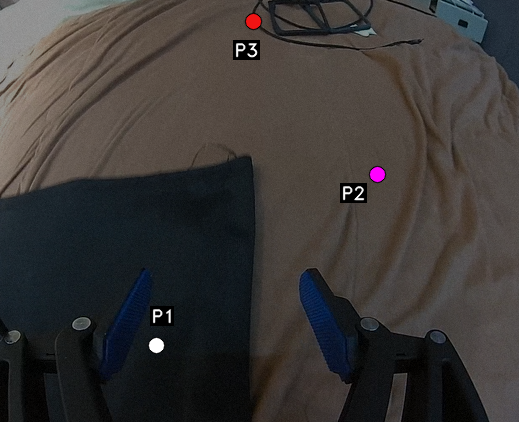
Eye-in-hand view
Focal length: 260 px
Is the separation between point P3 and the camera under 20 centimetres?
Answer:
No
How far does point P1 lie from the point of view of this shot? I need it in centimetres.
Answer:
It's 14.0 centimetres away.
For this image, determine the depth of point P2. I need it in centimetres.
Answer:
I'd say 20.6 centimetres.
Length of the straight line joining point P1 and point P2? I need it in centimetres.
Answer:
20.6 centimetres
